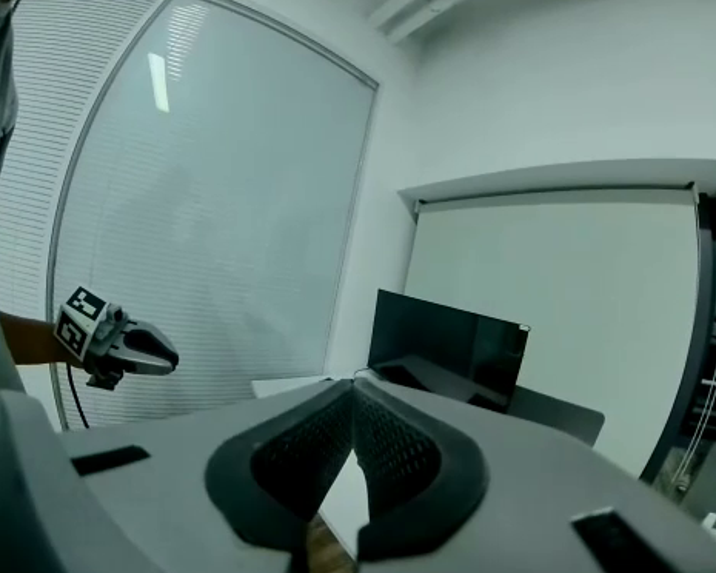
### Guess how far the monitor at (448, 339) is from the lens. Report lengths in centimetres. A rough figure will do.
73

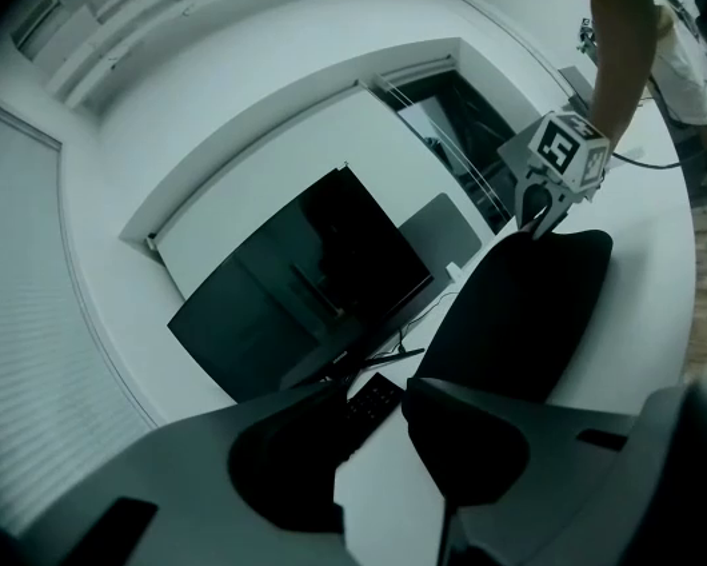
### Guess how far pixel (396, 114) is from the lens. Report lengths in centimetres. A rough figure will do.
80

